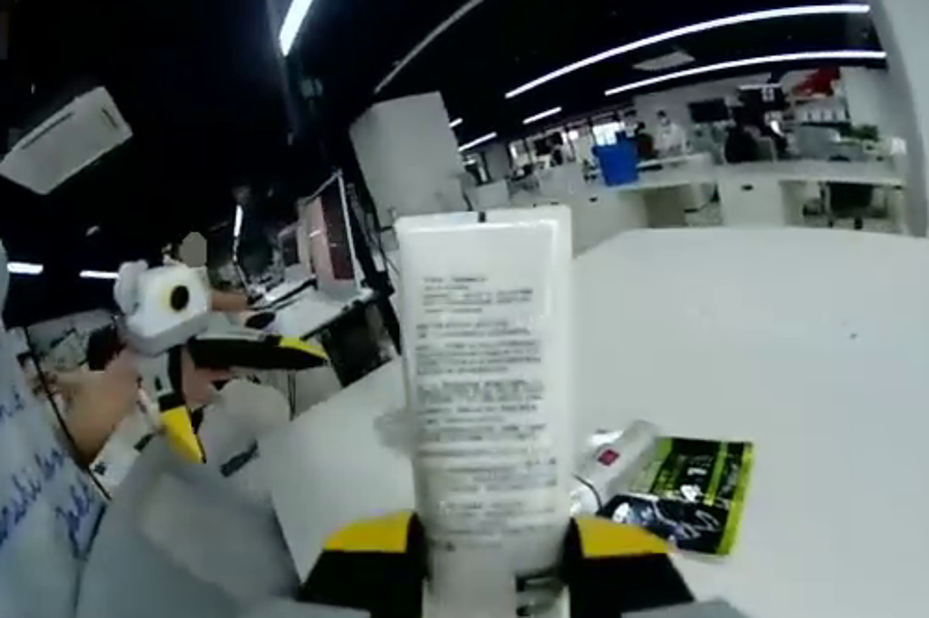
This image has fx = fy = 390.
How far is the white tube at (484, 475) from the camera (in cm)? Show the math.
Physical size ≈ 4.1 cm
Endpoints: (415, 480), (569, 471)
Size in pixels = sqrt((569 - 415)^2 + (480 - 471)^2) = 154 px
Depth = focal length * physical size / size in pixels = 390 * 4.1 / 154 = 10.4 cm
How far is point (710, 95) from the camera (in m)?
3.969
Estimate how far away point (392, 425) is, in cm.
51.1
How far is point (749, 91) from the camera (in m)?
3.030
